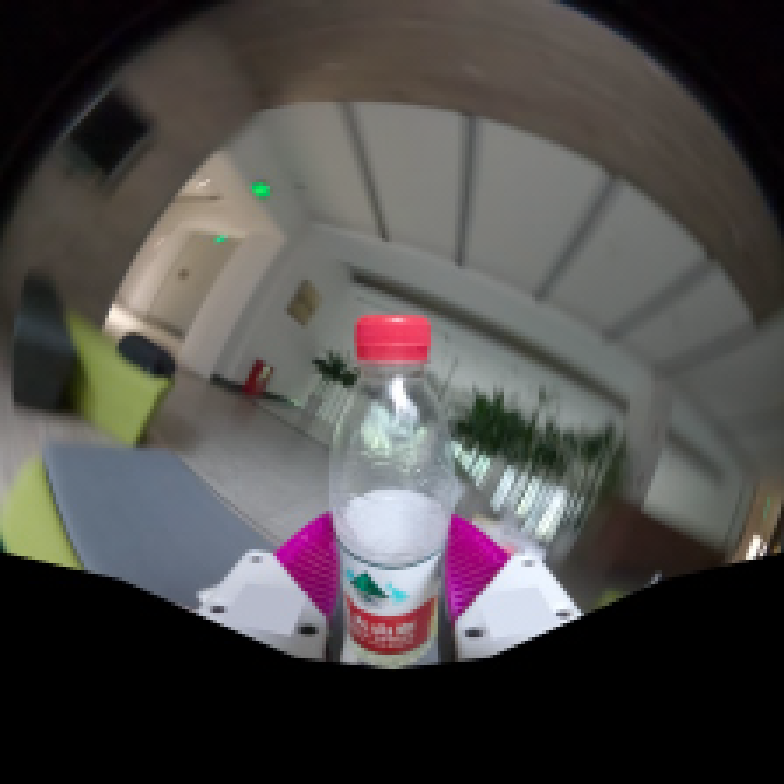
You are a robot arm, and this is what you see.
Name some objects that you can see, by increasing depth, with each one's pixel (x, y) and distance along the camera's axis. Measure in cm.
green exit sign: [260, 190]; 308.9 cm
red fire extinguisher box: [257, 379]; 477.4 cm
framed wall picture: [306, 302]; 537.6 cm

